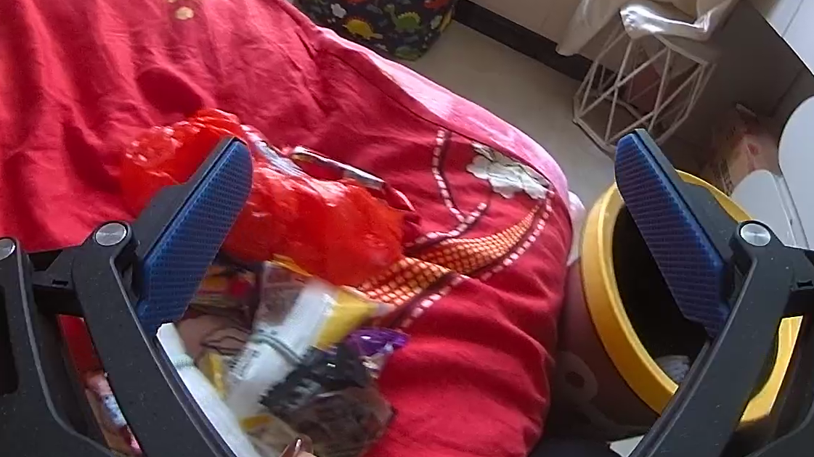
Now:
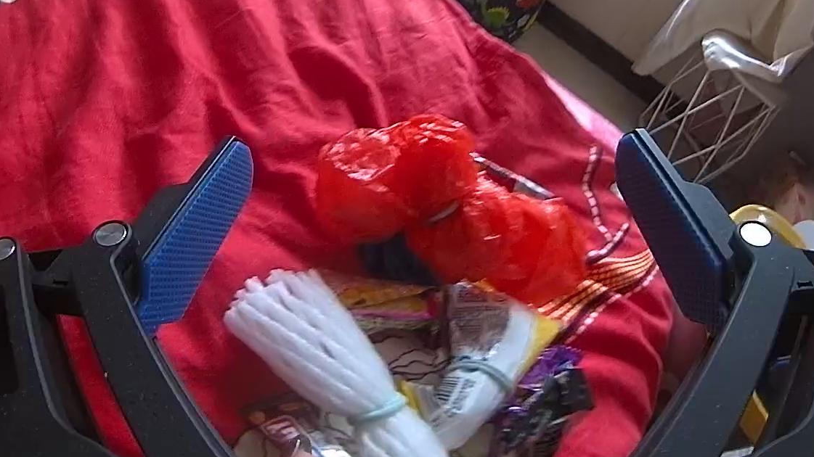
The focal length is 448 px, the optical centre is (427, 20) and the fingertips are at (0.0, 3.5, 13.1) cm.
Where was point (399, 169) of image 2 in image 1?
[179, 158]
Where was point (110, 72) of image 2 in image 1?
out of view
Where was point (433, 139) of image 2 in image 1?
[206, 129]
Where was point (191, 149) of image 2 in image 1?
[48, 162]
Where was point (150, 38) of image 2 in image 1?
[23, 77]
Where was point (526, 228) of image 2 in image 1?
[302, 207]
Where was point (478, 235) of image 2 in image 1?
[252, 214]
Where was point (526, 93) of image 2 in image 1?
[360, 86]
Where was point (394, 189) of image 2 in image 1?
[175, 175]
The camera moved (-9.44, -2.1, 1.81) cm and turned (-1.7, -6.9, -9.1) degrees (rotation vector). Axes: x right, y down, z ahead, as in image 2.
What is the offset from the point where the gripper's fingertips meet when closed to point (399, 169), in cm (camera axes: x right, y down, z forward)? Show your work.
Match in image 1: (179, 158)
Lens distortion: too large to triangulate
Depth ≈ 18.3 cm
Right of the camera ≈ -1.2 cm
Down from the camera ≈ 6.4 cm
Offset = (right, down, depth) − fingertips = (-1.2, 6.4, 18.3) − (0.0, 3.5, 13.1) = (-1.2, 2.9, 5.2) cm
Between the fingers? no
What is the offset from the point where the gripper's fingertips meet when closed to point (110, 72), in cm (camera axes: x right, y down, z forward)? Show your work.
Match in image 1: out of view, so can't triangulate
Depth ≈ 20.4 cm
Right of the camera ≈ -17.8 cm
Down from the camera ≈ 2.9 cm
Offset = (right, down, depth) − fingertips = (-17.8, 2.9, 20.4) − (0.0, 3.5, 13.1) = (-17.8, -0.6, 7.3) cm
Between the fingers? no
